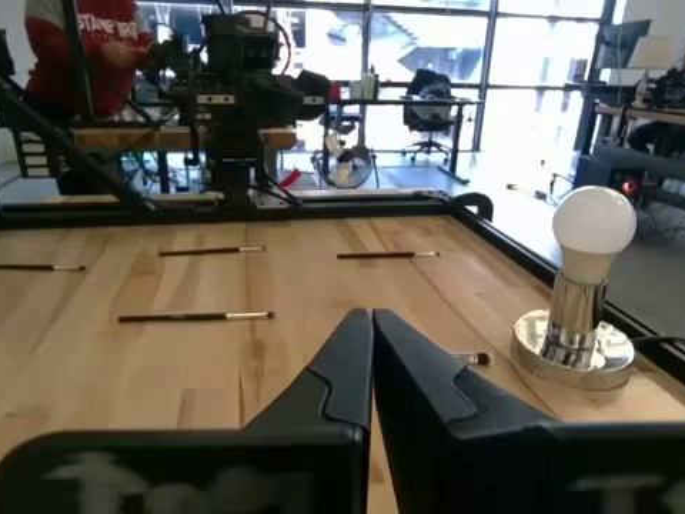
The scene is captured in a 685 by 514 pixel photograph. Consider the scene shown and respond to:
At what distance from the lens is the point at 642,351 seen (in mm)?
422

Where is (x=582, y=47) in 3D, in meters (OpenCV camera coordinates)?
(2.228, -1.936, 4.306)

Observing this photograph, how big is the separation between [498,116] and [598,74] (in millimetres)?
922

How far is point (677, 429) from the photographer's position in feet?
0.122

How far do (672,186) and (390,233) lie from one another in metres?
3.439

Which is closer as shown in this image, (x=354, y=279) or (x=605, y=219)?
(x=605, y=219)

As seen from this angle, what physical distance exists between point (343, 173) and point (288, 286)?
3.460 meters

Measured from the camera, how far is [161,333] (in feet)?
1.421

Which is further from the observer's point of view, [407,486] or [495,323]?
[495,323]

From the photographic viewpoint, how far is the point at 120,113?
1792 millimetres

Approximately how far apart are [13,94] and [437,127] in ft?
14.177

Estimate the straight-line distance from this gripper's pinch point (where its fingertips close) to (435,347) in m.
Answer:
0.027

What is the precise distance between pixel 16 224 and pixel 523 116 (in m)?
4.670

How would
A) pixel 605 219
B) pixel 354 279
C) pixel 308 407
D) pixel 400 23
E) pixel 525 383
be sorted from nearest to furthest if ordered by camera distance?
1. pixel 308 407
2. pixel 605 219
3. pixel 525 383
4. pixel 354 279
5. pixel 400 23

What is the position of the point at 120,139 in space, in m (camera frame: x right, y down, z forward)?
(-0.764, -0.405, 1.579)

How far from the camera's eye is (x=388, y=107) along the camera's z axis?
4.455 m

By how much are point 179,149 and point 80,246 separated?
42.61 inches

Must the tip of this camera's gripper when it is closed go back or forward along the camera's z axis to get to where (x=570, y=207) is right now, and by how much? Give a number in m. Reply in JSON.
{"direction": "forward", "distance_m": 0.262}

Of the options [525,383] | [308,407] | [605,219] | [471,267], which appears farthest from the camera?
[471,267]

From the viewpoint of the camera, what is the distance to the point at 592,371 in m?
0.375

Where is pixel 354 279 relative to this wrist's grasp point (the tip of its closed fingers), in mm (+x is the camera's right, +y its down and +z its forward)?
(6, 9, 449)

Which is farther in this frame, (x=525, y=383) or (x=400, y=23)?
(x=400, y=23)

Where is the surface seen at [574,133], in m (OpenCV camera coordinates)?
(2.146, -1.142, 4.317)

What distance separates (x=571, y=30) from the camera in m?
4.319

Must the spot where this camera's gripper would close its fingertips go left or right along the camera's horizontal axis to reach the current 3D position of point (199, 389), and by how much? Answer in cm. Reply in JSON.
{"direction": "left", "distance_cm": 12.1}

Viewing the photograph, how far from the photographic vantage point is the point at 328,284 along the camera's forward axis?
540mm

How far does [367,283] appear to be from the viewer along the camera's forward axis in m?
0.547
